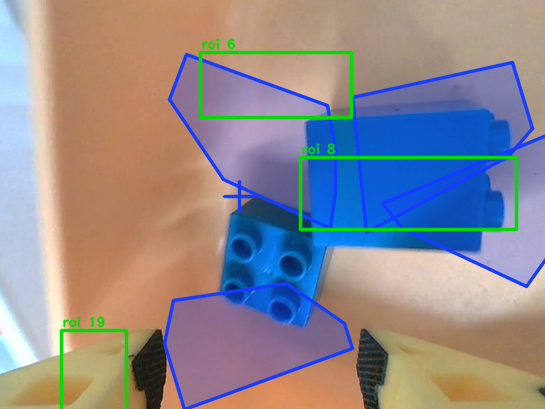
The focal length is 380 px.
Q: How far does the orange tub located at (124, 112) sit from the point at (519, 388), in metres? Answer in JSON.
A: {"result_m": 0.10}
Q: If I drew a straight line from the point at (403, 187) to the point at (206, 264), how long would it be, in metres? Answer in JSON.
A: {"result_m": 0.08}
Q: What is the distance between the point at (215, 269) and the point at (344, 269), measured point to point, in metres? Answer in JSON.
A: {"result_m": 0.05}
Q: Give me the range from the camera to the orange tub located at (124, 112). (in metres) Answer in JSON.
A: {"result_m": 0.09}
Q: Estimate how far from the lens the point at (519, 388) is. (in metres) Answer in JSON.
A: {"result_m": 0.06}
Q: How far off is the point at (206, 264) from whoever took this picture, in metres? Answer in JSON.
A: {"result_m": 0.14}
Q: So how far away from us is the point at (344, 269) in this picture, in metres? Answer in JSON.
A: {"result_m": 0.13}
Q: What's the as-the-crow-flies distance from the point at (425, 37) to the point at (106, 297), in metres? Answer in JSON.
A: {"result_m": 0.11}
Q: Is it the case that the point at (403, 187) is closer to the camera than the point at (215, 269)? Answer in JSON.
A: {"result": true}
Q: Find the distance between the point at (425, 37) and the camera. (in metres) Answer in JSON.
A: {"result_m": 0.11}
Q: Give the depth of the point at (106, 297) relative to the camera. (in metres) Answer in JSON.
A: {"result_m": 0.10}
